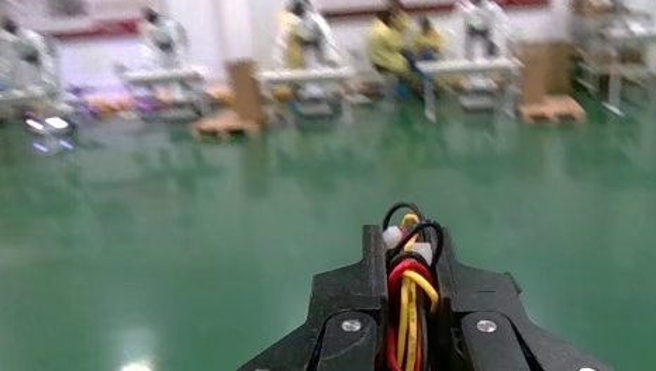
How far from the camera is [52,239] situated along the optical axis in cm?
408.2

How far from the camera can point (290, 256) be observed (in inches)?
139.52

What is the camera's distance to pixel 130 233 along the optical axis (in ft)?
13.442

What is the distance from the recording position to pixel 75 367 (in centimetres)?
259.4

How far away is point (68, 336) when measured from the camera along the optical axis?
9.384 ft

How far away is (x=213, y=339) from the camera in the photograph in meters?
2.733

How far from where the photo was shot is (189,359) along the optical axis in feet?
8.514

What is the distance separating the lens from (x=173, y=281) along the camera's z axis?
10.912 ft

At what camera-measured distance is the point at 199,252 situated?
3.702m

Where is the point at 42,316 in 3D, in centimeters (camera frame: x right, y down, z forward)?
(-140.6, 65.5, 306.3)

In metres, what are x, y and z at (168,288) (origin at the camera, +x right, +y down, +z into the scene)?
(-0.839, 0.550, 3.255)
